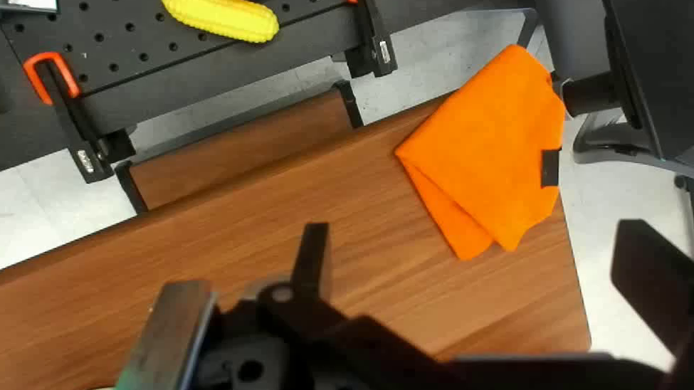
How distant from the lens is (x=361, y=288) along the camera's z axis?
19.77 inches

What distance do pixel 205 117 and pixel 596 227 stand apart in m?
1.16

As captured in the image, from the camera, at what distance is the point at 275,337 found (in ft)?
0.36

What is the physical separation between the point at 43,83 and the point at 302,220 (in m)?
0.23

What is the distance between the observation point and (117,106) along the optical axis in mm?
458

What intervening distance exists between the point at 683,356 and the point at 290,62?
436 mm

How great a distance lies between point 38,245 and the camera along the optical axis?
1.16 metres

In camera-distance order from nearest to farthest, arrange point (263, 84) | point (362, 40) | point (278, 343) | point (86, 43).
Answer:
point (278, 343), point (86, 43), point (362, 40), point (263, 84)

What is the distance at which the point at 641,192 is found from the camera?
1541mm

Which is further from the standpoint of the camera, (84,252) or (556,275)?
(556,275)

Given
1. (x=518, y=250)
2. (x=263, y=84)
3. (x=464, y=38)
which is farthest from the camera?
(x=464, y=38)

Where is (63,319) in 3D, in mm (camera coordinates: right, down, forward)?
(-231, 102, 448)

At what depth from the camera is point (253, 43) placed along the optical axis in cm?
46.8

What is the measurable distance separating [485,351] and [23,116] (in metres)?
0.49

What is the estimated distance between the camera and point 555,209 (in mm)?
530

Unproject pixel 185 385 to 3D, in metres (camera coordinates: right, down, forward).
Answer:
(-0.027, 0.032, 0.090)

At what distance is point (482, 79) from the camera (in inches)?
18.76

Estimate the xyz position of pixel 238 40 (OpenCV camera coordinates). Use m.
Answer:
(-0.095, -0.136, 0.464)

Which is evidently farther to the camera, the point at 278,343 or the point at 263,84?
the point at 263,84

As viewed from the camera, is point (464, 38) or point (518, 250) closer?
point (518, 250)

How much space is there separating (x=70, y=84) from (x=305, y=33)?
19.7 cm

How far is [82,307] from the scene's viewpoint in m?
0.45
